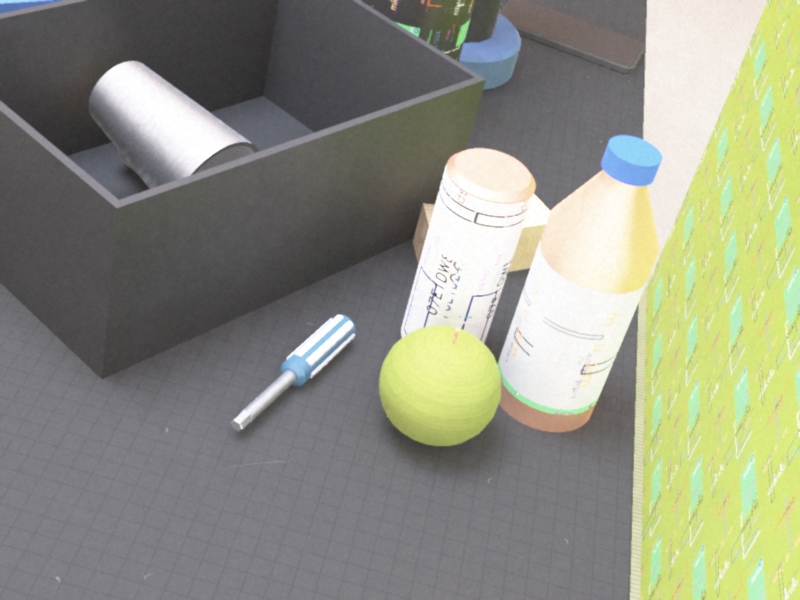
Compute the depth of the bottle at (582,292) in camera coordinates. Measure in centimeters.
69.4 cm
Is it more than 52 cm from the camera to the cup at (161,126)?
yes
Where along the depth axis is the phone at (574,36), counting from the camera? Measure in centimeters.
119.1 cm
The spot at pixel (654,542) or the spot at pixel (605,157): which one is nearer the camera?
the spot at pixel (605,157)
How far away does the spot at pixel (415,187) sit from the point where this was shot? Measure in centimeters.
84.9 cm
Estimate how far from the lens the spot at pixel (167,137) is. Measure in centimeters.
74.2 cm
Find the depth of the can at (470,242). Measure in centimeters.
72.0 cm
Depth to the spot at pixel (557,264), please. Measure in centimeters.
69.6 cm
